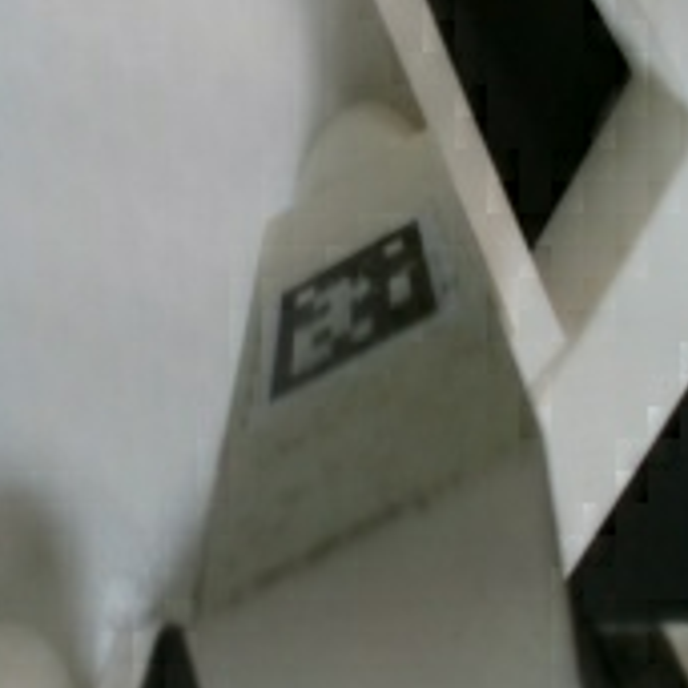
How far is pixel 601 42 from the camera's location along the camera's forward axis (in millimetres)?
129

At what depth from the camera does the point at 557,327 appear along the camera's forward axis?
0.395 ft

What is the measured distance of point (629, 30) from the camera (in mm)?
112

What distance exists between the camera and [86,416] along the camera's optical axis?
0.146 meters

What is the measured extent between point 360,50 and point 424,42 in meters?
0.016

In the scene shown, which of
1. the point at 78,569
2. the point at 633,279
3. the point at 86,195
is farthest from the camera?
the point at 78,569

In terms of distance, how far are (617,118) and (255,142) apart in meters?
0.073

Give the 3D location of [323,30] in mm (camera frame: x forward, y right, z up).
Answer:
(127, -4, 35)

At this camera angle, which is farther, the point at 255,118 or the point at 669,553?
the point at 669,553

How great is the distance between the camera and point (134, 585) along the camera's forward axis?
0.510 ft

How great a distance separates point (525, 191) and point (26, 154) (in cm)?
10.4

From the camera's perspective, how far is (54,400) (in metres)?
0.145

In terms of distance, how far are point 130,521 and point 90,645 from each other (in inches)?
0.83

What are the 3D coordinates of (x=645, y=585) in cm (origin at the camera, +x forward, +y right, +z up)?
(16.1, 7.7, -3.5)

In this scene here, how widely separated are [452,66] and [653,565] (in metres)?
0.090

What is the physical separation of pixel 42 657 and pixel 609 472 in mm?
134

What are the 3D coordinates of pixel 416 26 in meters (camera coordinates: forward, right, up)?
(0.117, 0.013, 0.033)

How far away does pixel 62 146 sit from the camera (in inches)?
5.20

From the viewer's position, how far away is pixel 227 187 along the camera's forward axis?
134 millimetres

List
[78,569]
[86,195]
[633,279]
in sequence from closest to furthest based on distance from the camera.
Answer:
[633,279]
[86,195]
[78,569]

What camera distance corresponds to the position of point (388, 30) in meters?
0.125

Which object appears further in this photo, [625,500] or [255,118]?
[625,500]
